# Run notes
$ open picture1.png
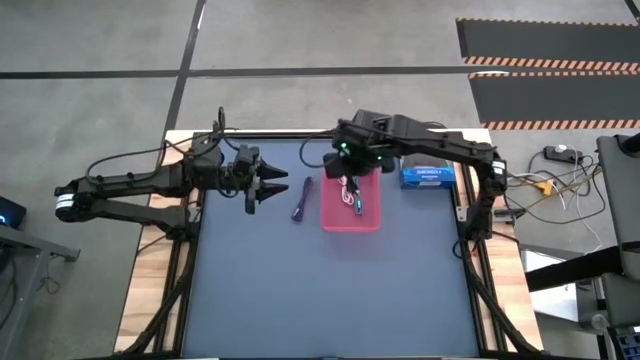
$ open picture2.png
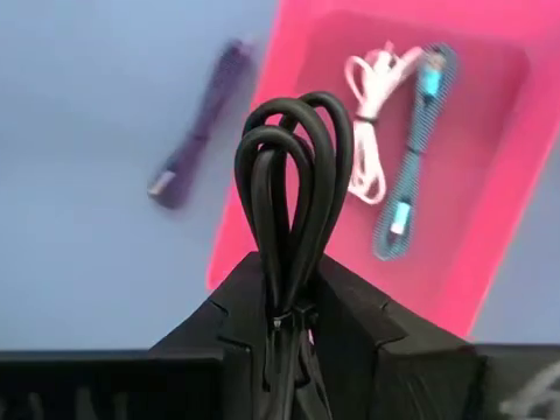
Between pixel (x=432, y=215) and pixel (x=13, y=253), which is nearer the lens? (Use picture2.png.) Between pixel (x=13, y=253) and pixel (x=432, y=215), the one closer to the camera is pixel (x=432, y=215).
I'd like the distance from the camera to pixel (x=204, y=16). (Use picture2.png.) Measured from the camera, pixel (x=204, y=16) is 13.0in away.
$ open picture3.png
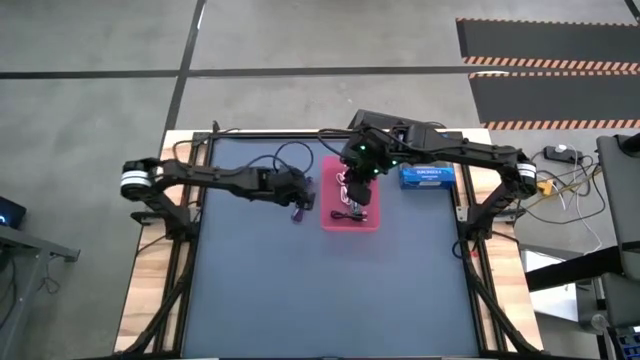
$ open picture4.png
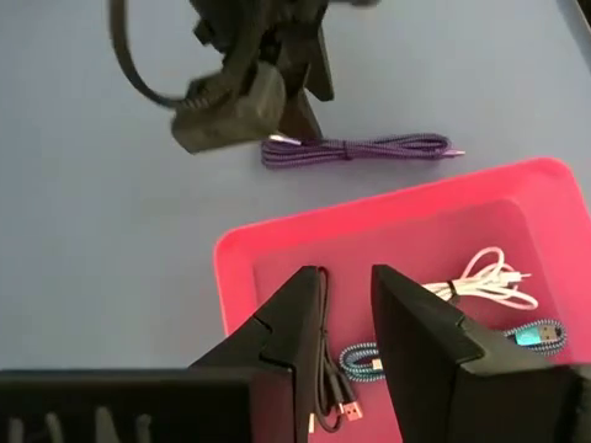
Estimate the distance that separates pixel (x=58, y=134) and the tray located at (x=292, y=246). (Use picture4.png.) Measured in 3D, the distance from pixel (x=58, y=134) to the tray located at (x=292, y=246) is 10.2in.
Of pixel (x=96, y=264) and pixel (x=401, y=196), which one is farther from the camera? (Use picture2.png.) Out of pixel (x=401, y=196) and pixel (x=96, y=264), the one further from the camera is pixel (x=96, y=264).
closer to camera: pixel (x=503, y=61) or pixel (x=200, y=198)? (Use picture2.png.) The nearer to the camera, of pixel (x=503, y=61) and pixel (x=200, y=198), is pixel (x=503, y=61).
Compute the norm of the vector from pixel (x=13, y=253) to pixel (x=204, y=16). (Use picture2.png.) Between pixel (x=13, y=253) and pixel (x=204, y=16), the distance is 13.5in.
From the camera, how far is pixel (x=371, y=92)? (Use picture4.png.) The depth of pixel (x=371, y=92) is 14.3in.
